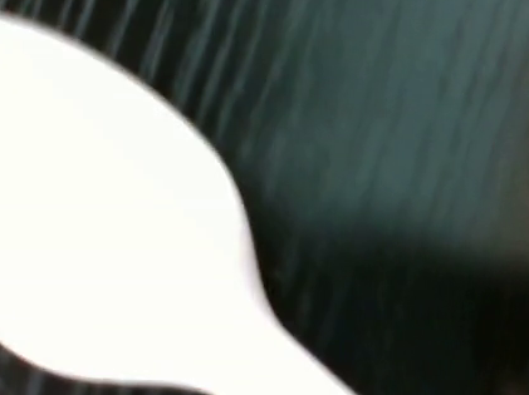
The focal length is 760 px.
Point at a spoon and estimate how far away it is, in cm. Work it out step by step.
Position in the image: (104, 261)
Edges: (85, 380), (241, 205)
Span in the image = √((241 - 85)² + (380 - 205)²) = 234 px
Actual span ≈ 3.3 cm
Distance from the camera = focal length × actual span / span in the image = 760 × 3.3 / 234 = 10.7 cm
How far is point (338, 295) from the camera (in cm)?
12.3
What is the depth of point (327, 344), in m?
0.124
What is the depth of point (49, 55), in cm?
10.2
